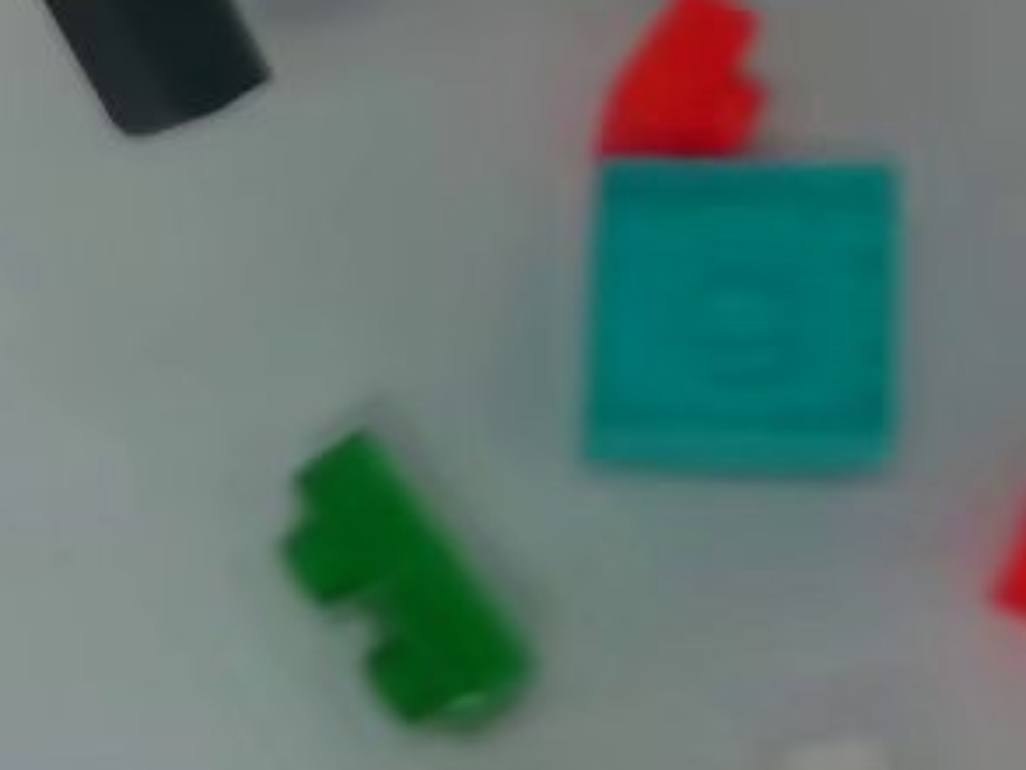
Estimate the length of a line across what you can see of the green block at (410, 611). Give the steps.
Actual span ≈ 3.2 cm
Edges: (306, 470), (489, 718)
Span in the image = √((489 − 306)² + (718 − 470)²) = 308 px
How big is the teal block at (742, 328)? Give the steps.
Actual span ≈ 3.3 cm
Edges: (738, 469), (748, 161)
Span in the image = √((748 − 738)² + (469 − 161)²) = 308 px
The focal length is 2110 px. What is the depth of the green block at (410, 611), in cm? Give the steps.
Depth = focal length × actual span / span in the image = 2110 × 3.2 / 308 = 21.9 cm
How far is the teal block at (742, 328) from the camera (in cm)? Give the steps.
Depth = focal length × actual span / span in the image = 2110 × 3.3 / 308 = 22.6 cm
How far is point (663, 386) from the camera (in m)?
0.22
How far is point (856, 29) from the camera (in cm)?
23.8
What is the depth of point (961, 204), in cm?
23.4
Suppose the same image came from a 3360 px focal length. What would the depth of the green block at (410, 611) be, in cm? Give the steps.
Depth = focal length × actual span / span in the image = 3360 × 3.2 / 308 = 34.9 cm
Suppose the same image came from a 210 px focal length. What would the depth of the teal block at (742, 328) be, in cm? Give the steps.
Depth = focal length × actual span / span in the image = 210 × 3.3 / 308 = 2.2 cm
